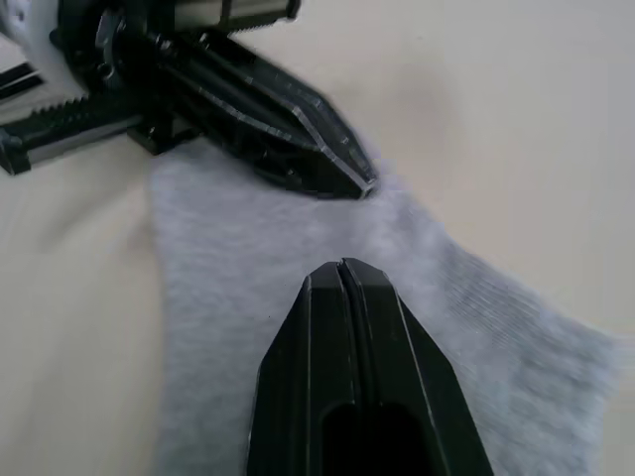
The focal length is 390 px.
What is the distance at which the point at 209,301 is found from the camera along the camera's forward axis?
0.335ft

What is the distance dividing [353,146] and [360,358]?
69 mm

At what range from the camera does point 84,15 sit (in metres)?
0.11

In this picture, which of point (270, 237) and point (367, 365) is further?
point (270, 237)

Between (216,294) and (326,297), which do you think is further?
(216,294)

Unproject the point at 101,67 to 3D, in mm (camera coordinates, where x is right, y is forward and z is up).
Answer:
(-68, 121, 52)

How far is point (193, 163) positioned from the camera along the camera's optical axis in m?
0.14

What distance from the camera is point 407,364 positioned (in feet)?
0.20

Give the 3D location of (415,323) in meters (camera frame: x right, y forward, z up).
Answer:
(0.017, 0.069, -0.016)

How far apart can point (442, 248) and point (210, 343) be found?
6.5cm

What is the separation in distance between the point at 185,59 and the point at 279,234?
0.201 ft

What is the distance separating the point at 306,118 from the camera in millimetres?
111

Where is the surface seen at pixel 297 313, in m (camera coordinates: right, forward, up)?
(-0.004, 0.072, -0.015)

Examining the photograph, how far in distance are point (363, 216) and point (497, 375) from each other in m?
0.06

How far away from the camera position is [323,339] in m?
0.06

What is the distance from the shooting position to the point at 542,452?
7.2cm

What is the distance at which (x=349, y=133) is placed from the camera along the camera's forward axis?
115mm

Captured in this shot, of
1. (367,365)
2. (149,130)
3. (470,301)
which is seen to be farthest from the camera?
(149,130)

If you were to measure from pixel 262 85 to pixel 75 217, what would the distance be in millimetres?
83

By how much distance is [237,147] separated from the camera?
0.12m

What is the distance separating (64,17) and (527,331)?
149mm

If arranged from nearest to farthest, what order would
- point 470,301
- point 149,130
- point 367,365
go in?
point 367,365 → point 470,301 → point 149,130

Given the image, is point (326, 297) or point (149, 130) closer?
point (326, 297)
